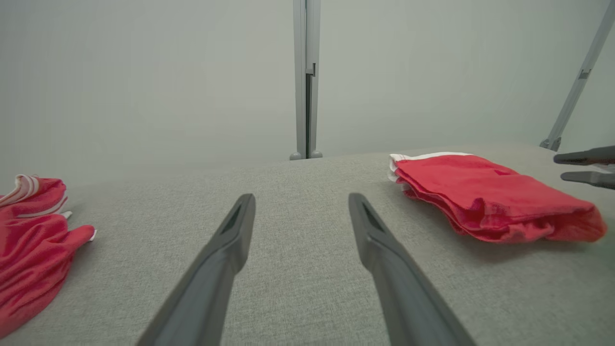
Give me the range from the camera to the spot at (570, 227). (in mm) 202 millimeters.
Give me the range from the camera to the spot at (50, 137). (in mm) 591 millimeters.
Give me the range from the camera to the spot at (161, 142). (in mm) 667 millimeters.
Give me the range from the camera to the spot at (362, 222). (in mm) 88 millimeters.
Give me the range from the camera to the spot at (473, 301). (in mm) 183 millimeters.
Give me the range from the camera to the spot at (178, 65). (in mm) 583 millimeters.
